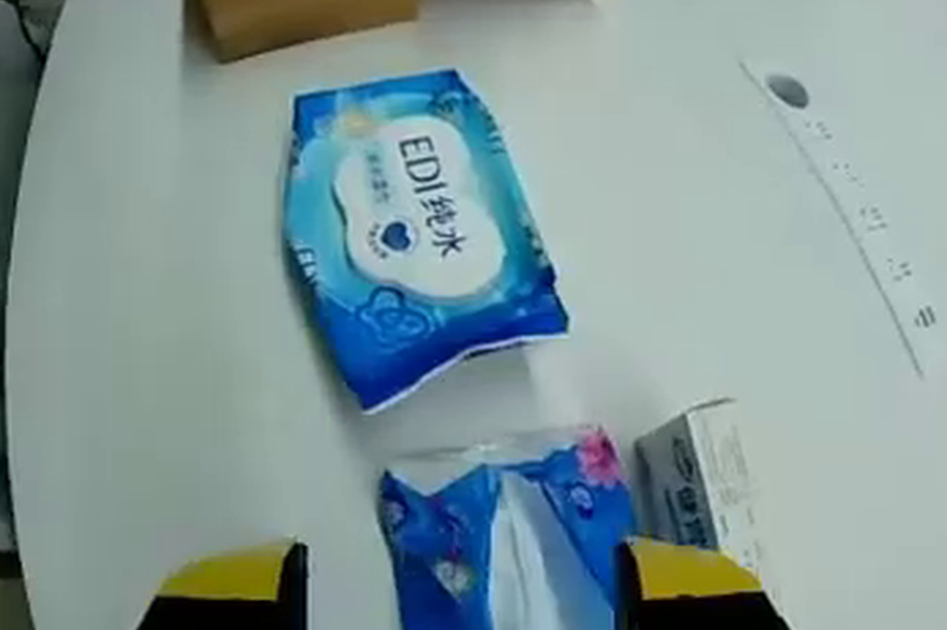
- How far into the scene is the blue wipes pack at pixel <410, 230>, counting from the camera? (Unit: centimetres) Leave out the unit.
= 27.8
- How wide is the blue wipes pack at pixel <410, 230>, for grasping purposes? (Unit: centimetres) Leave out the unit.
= 11.8
